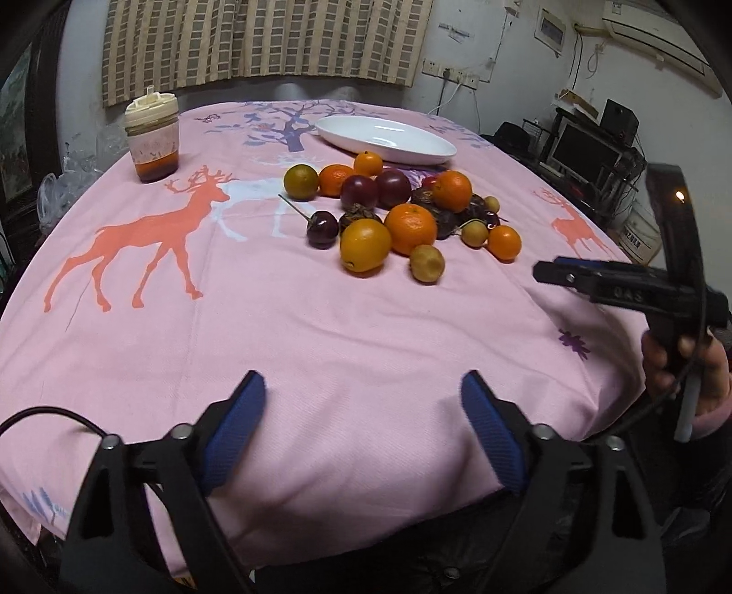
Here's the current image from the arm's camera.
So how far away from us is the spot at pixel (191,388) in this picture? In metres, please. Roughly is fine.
0.12
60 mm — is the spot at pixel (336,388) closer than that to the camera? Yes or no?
No.
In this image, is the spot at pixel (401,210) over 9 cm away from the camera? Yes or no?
Yes.
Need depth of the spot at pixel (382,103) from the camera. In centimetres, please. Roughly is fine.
111
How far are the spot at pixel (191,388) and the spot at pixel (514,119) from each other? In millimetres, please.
1867
